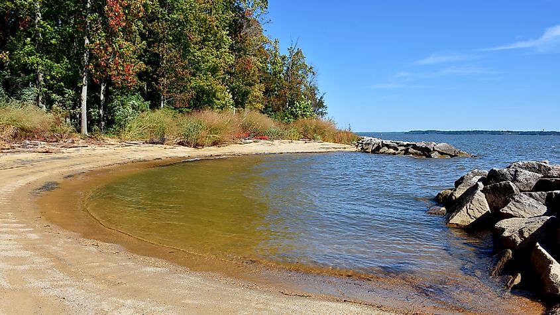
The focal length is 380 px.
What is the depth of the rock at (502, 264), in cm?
459.8
